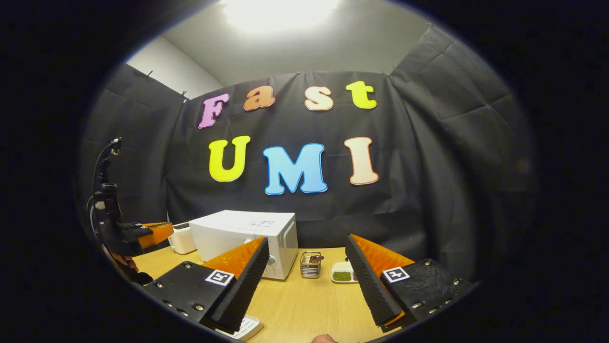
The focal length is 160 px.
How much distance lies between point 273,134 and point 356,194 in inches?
24.04

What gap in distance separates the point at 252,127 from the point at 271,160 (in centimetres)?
28.1

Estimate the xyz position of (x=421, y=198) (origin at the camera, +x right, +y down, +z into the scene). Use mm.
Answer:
(618, 145, 637)

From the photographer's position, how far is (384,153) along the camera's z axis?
30.79 inches

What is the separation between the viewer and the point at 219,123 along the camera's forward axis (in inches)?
35.28

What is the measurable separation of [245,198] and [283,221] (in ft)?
1.239

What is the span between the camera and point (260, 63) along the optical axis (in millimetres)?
1637

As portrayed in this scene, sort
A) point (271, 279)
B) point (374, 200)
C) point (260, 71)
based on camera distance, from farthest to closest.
point (260, 71) → point (374, 200) → point (271, 279)

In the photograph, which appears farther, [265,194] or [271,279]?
[265,194]

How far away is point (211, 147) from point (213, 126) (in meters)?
0.187

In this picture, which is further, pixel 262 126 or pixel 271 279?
pixel 262 126

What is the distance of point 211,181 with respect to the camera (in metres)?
0.842

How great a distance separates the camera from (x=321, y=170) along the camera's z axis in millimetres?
823

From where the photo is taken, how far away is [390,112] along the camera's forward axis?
78.9 cm

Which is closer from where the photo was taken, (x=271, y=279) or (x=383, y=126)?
(x=271, y=279)

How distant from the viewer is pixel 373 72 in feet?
2.821

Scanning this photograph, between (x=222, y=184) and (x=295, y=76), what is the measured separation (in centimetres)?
99.6

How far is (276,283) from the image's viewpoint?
0.412 m

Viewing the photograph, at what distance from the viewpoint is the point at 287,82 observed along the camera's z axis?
0.899m

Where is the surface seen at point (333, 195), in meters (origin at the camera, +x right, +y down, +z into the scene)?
(0.147, 0.128, 0.798)

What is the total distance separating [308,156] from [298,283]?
70.0cm

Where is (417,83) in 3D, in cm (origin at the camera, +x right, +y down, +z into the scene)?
(62.9, -58.0, 53.1)

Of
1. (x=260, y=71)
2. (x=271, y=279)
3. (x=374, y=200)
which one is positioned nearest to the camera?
(x=271, y=279)
